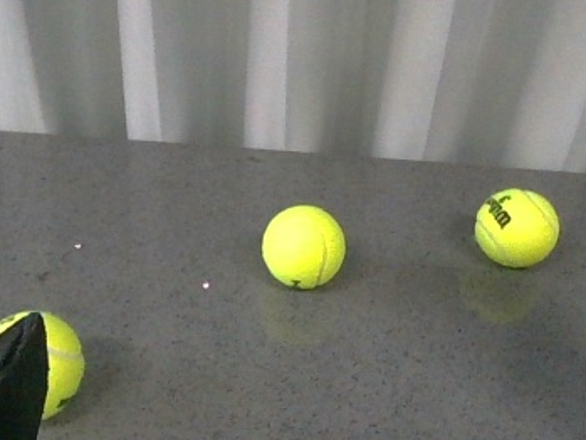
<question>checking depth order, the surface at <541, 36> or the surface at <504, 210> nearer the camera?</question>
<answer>The surface at <504, 210></answer>
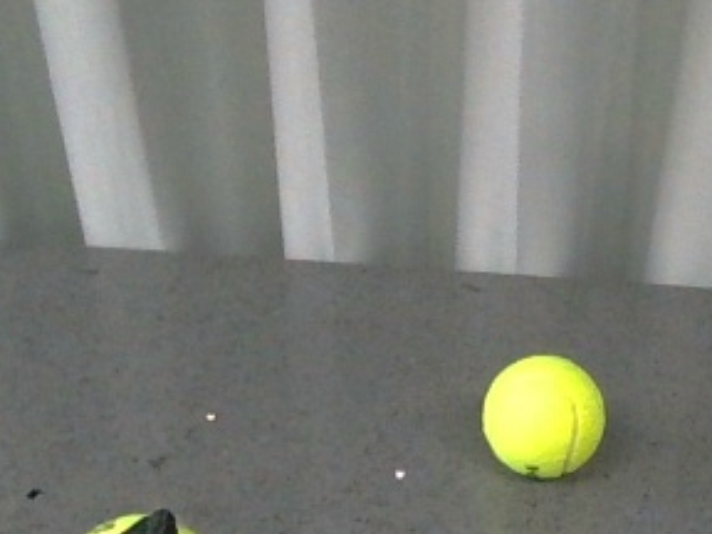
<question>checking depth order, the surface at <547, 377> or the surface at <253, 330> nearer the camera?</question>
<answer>The surface at <547, 377></answer>
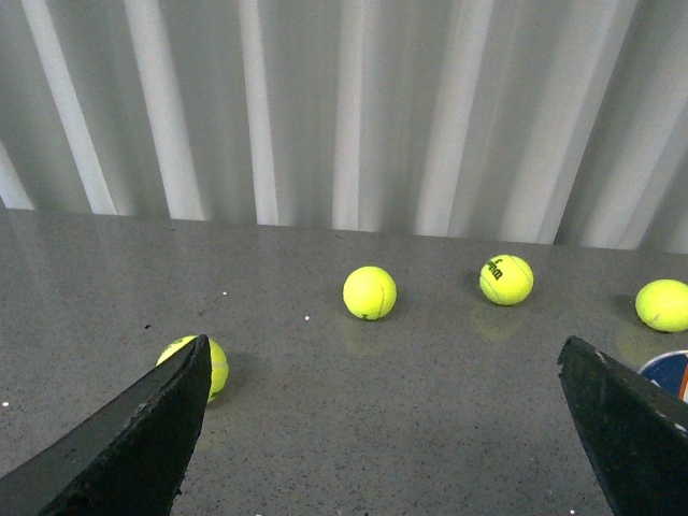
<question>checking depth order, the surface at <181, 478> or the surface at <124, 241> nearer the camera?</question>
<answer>The surface at <181, 478></answer>
